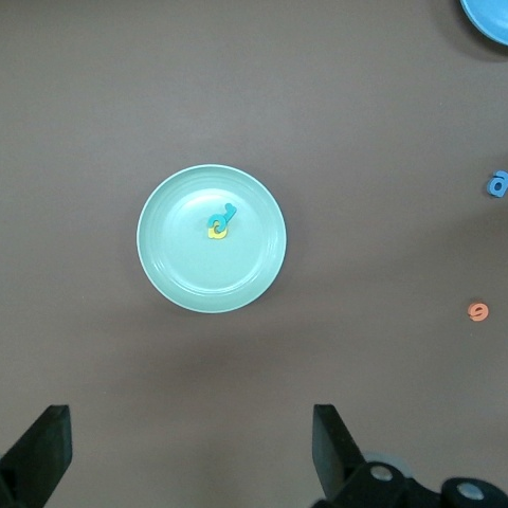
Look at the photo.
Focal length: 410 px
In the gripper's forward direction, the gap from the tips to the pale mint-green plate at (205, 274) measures 15.9 inches.
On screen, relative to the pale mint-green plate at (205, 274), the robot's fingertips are lower.
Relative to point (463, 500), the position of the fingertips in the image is higher.
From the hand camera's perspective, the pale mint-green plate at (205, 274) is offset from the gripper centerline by 0.2 inches up.
